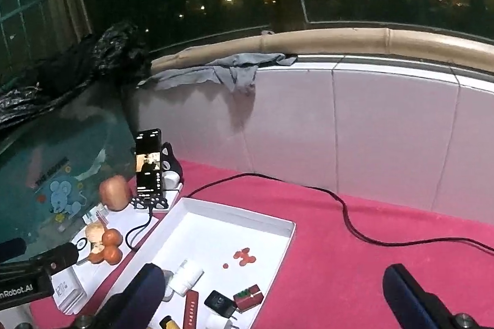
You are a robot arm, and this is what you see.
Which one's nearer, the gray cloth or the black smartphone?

gray cloth

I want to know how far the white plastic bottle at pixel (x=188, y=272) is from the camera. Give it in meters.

0.388

